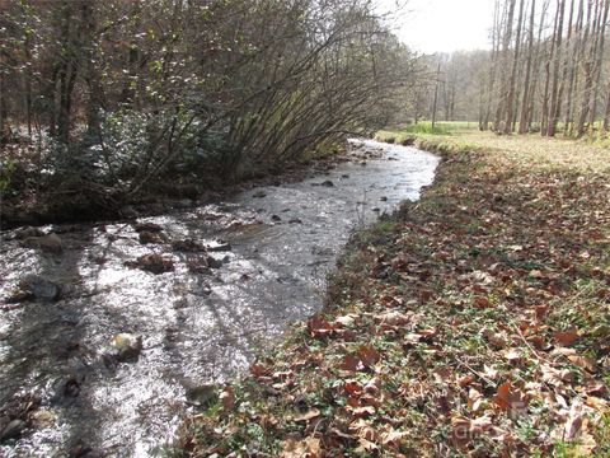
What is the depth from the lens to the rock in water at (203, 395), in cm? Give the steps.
Opposite edges: (185, 395), (217, 395)
Real span across the line of sight ≈ 24.3 cm
Span in pixels = 217 - 185 = 32 px
Focal length ≈ 480 px
Distance = focal length * real span / span in pixels = 480 * 24.3 / 32 = 364.5 cm
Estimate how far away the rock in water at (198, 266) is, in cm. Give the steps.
Opposite edges: (187, 265), (208, 265)
Real span across the line of sight ≈ 29.5 cm
Span in pixels = 208 - 187 = 21 px
Distance = focal length * real span / span in pixels = 480 * 29.5 / 21 = 674.3 cm
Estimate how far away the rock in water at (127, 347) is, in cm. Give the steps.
Opposite edges: (113, 347), (142, 347)
Real span across the line of sight ≈ 27.1 cm
Span in pixels = 142 - 113 = 29 px
Distance = focal length * real span / span in pixels = 480 * 27.1 / 29 = 448.6 cm
